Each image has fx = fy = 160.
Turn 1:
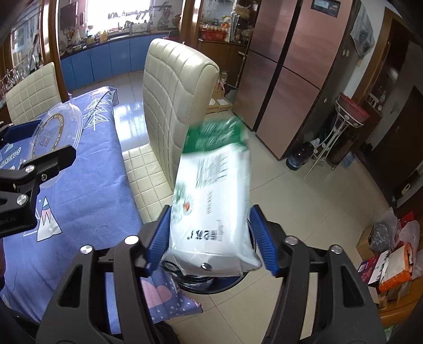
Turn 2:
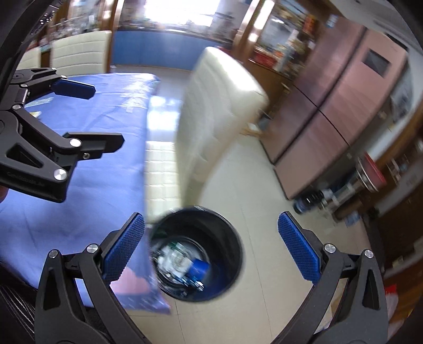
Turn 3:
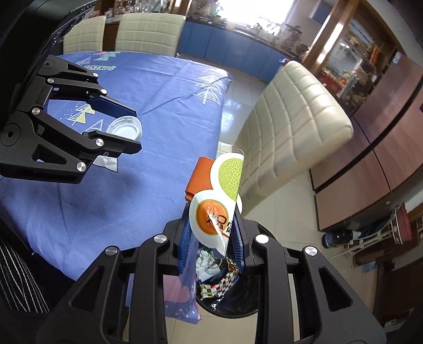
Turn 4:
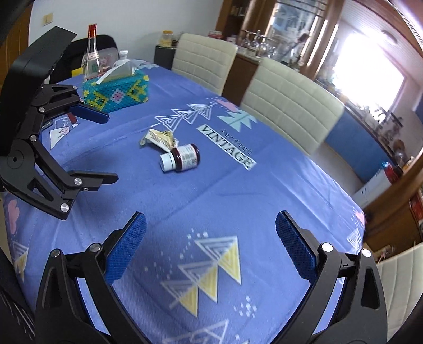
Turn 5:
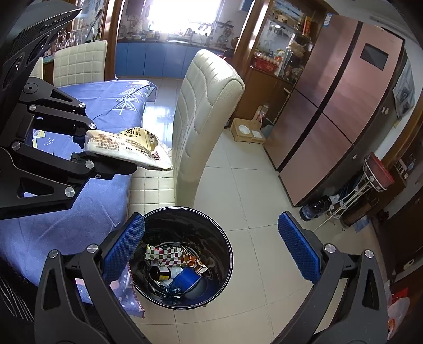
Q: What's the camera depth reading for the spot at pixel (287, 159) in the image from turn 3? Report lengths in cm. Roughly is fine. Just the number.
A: 30
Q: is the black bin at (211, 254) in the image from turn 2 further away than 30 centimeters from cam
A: yes
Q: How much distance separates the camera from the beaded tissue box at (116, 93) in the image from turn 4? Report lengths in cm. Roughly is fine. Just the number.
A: 36
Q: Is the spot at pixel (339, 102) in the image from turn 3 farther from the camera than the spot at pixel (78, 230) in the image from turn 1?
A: yes
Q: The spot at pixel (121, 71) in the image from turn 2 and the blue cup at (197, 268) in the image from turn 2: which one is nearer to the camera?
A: blue cup at (197, 268) in the image from turn 2
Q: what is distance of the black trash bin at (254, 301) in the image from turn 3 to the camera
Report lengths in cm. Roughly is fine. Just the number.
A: 28
